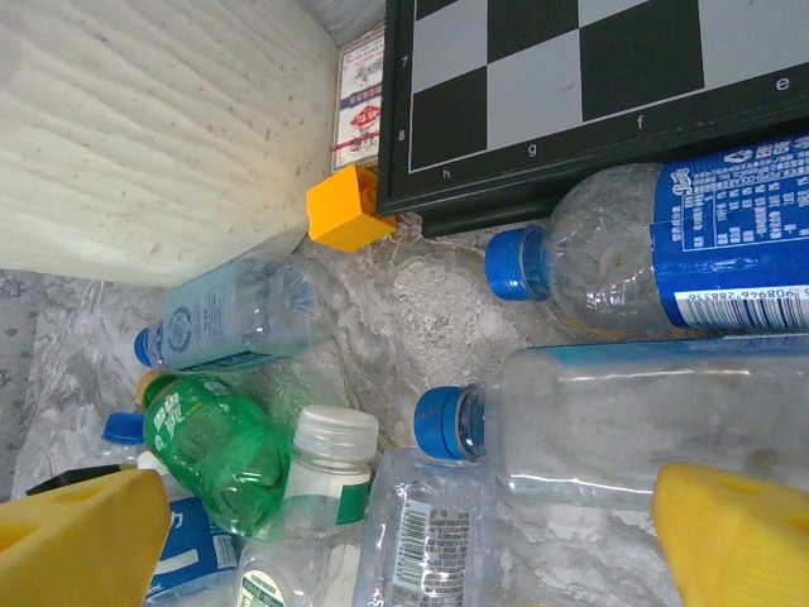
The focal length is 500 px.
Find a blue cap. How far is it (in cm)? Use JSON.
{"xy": [436, 410], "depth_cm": 20.1}
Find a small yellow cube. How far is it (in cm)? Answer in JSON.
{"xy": [341, 205], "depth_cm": 26.7}
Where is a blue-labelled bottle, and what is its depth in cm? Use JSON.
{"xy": [689, 243], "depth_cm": 14.0}
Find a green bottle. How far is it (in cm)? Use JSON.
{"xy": [215, 439], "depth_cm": 27.0}
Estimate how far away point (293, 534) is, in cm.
22.7
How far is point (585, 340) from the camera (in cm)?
21.1
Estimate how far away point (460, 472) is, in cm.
19.3
